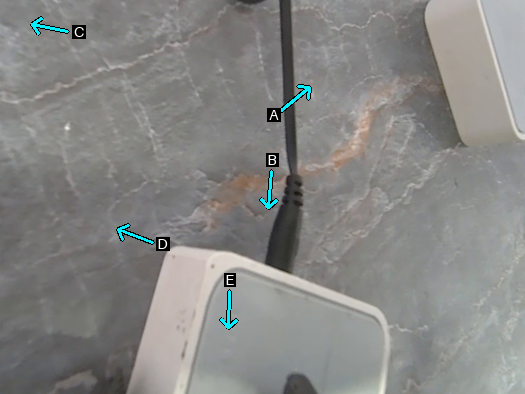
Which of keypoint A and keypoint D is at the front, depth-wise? Keypoint D.
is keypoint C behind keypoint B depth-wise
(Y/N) N.
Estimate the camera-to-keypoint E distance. 89 millimetres.
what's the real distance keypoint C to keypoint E 80 millimetres.
